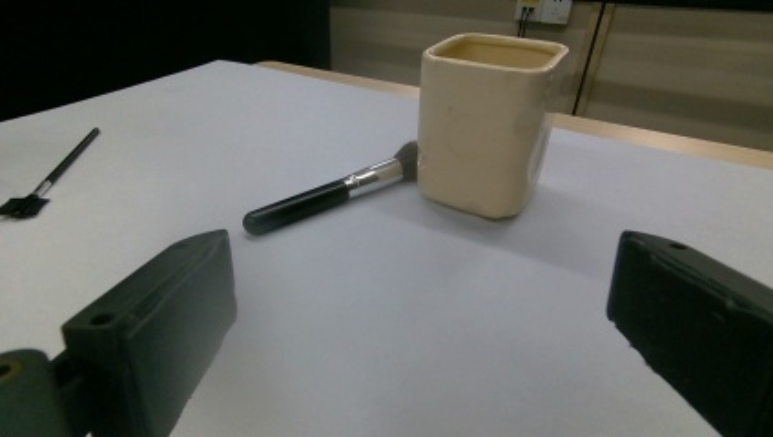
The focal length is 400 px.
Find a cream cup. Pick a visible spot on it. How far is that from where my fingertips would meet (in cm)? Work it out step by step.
Where the fingertips would meet: at (417, 240), depth ~ 11.2 cm
Cream cup: at (489, 124), depth ~ 24.3 cm
Ahead = object depth - fingertip depth = 24.3 - 11.2 = 13.1 cm
Right of the fingertips ~ 5.5 cm
Down from the fingertips ~ -6.4 cm
Distance = sqrt(ahead**2 + right**2 + down**2) = sqrt(13.1**2 + 5.5**2 + (-6.4)**2) = 15.6 cm
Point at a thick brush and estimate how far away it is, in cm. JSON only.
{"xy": [329, 195], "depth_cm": 29.6}
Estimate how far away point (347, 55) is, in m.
1.770
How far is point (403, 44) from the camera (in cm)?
160.9
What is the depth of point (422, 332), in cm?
21.0
